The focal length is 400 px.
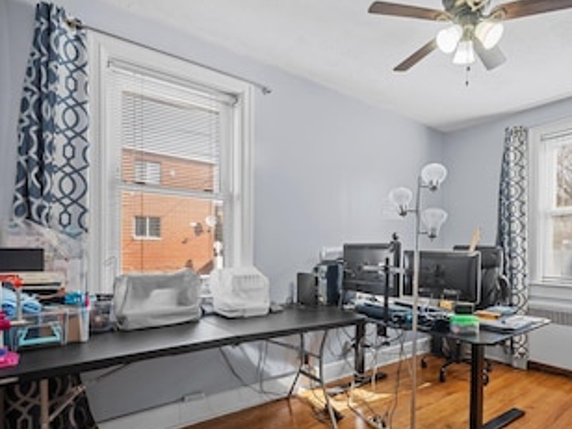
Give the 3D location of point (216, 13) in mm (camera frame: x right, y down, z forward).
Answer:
(-380, -1188, 2669)

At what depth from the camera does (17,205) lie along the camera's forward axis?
2246 mm

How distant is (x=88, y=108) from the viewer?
8.18 ft

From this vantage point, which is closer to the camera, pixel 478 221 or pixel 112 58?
pixel 112 58

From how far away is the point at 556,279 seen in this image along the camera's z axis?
346cm

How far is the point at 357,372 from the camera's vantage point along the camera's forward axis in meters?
3.23

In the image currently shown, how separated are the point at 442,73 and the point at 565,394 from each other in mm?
2717

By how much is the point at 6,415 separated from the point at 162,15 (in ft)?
7.76

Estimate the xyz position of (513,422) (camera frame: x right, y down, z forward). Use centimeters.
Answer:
(153, 140, 237)

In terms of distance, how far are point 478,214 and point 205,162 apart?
9.49 ft

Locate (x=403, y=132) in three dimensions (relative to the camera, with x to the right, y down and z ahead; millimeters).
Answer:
(1282, -825, 4196)

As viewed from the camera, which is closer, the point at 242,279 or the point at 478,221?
the point at 242,279

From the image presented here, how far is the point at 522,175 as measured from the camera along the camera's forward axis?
11.9 ft

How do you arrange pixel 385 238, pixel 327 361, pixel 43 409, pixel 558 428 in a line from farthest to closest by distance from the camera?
1. pixel 385 238
2. pixel 327 361
3. pixel 558 428
4. pixel 43 409

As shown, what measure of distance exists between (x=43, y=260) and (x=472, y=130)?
4039 millimetres

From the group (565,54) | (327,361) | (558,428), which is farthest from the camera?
(327,361)

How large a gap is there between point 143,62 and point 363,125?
1951 millimetres

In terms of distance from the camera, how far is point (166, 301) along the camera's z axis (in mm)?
2355

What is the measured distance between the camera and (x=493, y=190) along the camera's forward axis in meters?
4.01

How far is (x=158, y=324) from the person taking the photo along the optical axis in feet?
7.49

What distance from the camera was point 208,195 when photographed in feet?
9.82

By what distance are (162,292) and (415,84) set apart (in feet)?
8.53
